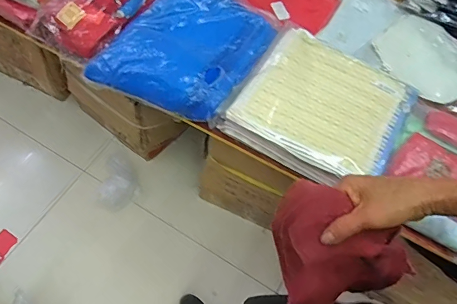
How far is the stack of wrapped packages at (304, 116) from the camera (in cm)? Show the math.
Opposite edges: (249, 76), (392, 150)
Actual span ≈ 38.6 cm
Apparent span = sqrt((392 - 249)^2 + (150 - 76)^2) = 161 px
Focal length ≈ 390 px
Depth = focal length * actual span / apparent span = 390 * 38.6 / 161 = 93.5 cm
